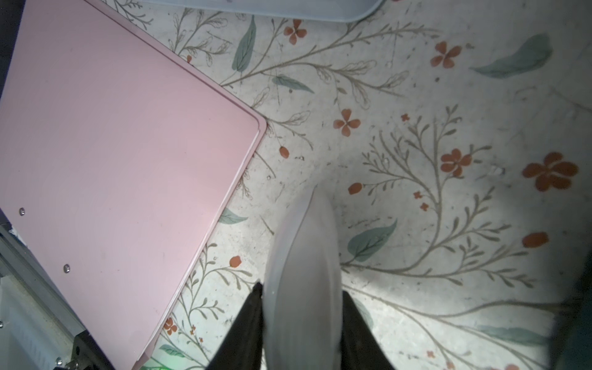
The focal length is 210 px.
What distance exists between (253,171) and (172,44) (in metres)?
0.116

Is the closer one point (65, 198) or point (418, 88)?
point (418, 88)

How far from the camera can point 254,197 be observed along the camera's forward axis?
14.6cm

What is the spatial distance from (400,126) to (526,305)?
10.0cm

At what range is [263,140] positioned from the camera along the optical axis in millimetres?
140

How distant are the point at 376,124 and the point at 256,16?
103 mm

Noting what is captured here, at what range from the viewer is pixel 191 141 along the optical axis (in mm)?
158

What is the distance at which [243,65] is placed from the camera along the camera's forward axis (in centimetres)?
14.1

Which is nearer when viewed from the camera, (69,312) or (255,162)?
(255,162)

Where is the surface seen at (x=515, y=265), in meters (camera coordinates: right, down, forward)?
(0.105, 0.036, 0.099)

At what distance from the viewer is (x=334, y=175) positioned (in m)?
0.125

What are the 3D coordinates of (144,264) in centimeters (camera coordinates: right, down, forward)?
(-12.8, 6.3, 17.5)

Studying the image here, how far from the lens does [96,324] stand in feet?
0.617

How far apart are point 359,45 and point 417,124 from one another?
5.2 cm

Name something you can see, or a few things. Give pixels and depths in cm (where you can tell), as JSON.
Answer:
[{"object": "pale white plastic mouse", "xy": [304, 250]}, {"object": "pink rectangular board", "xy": [112, 160], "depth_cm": 18.8}]

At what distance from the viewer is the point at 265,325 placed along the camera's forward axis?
81 mm

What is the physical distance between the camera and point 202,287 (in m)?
0.168

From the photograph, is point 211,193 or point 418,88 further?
point 211,193
